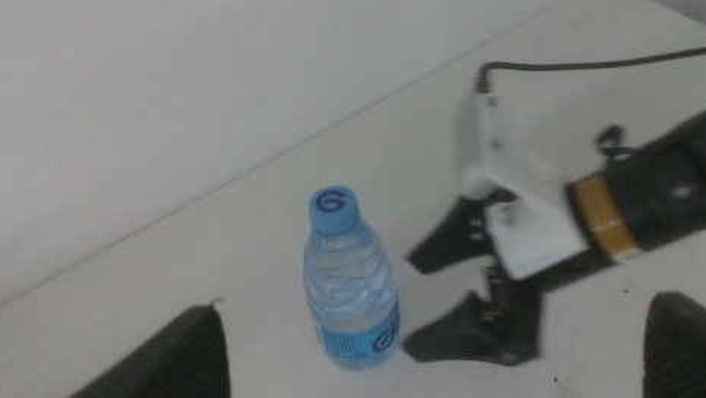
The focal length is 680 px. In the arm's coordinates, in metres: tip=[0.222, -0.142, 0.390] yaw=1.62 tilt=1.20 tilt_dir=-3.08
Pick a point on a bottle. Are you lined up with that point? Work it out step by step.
Bottle: pixel (349, 285)
Going straight down, the gripper lands: below the picture
Gap right in the picture ≈ -0.063 m
Gap up in the picture ≈ 0.220 m
Picture right, in the arm's axes = (cos(yaw), sin(yaw)) = (cos(1.62), sin(1.62)) = (-0.049, 0.999)
Picture up, in the arm's axes = (-sin(yaw), cos(yaw)) = (-0.999, -0.049)
Move = gap right · picture right + gap up · picture up = -0.063 · (-0.049, 0.999) + 0.220 · (-0.999, -0.049) = (-0.217, -0.074) m
Target = tip + move = (0.222, -0.142) + (-0.217, -0.074) = (0.005, -0.216) m
Distance to move = √((-0.217)² + (-0.074)²) = 0.229 m
Lined up (within 0.02 m)? 0.229 ≥ 0.02, so no
